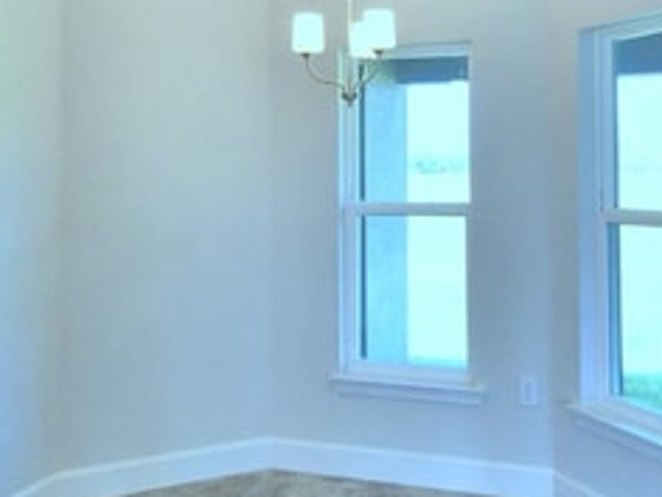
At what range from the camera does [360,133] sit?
12.9ft

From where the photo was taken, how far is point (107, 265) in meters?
3.70

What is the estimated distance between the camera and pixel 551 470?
3.64 meters

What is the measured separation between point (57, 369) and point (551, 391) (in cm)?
217

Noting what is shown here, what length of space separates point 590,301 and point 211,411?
1.83 meters

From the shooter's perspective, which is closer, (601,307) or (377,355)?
(601,307)

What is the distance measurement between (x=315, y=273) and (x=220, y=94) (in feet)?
3.20

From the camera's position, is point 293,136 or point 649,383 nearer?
point 649,383

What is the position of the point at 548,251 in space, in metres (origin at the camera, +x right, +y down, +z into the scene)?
(0.95, 0.00, 3.51)

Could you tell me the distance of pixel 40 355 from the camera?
3.59 metres

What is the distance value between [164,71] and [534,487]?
8.22 ft

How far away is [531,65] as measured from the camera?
11.4 ft

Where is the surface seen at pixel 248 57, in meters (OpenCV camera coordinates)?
(-0.40, -0.94, 3.86)

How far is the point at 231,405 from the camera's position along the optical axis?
402 cm

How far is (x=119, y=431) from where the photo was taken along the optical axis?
12.6ft

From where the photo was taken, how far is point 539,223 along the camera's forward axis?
3.52 metres

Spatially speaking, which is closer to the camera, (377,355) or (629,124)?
(629,124)

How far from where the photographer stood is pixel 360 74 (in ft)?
12.5

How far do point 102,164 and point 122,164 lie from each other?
0.09 m

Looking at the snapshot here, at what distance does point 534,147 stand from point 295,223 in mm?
1197

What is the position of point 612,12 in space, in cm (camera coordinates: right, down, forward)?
(112, -94, 305)
